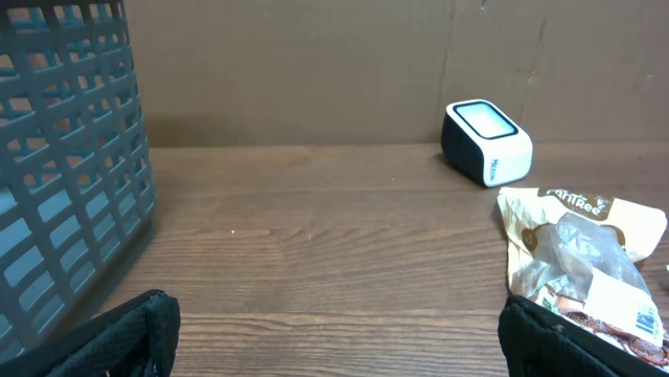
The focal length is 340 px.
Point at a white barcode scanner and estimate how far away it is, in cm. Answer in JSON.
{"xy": [486, 145], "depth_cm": 45.8}
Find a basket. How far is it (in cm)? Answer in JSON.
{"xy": [77, 195], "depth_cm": 25.6}
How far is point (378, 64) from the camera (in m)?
0.563
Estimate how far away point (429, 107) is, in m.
0.595
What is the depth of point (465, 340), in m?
0.273
